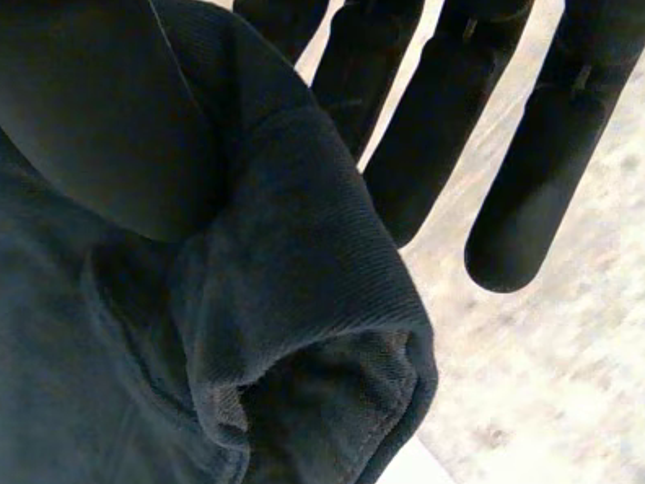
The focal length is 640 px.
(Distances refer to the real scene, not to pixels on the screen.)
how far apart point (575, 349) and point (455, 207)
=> Approx. 185mm.
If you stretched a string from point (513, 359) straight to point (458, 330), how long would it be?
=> Approx. 63mm.
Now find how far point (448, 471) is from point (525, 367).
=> Approx. 145mm.
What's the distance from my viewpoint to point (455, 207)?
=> Approx. 681mm.
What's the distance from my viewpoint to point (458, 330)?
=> Approx. 680mm.
